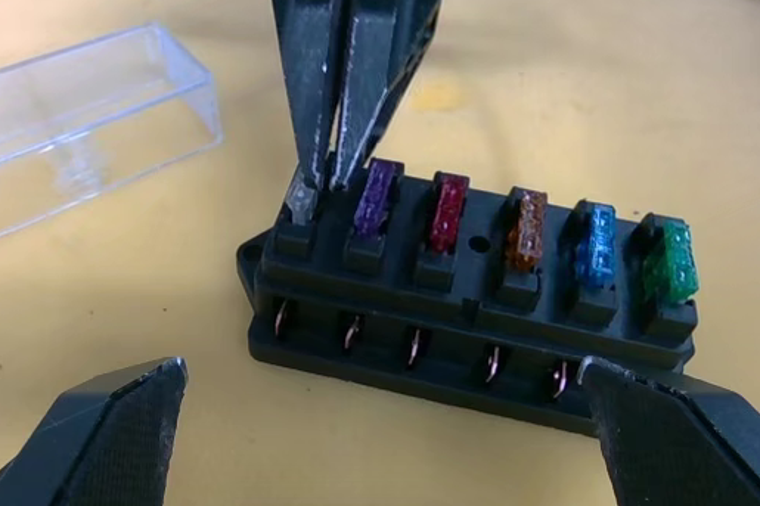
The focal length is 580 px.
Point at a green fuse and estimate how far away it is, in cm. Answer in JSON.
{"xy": [672, 281], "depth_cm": 11.6}
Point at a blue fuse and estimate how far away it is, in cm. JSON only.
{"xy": [596, 250], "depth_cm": 12.1}
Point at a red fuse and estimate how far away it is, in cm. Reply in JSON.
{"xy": [452, 185], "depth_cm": 12.9}
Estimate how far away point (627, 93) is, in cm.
21.2
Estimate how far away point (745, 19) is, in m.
0.248
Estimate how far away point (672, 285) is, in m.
0.116
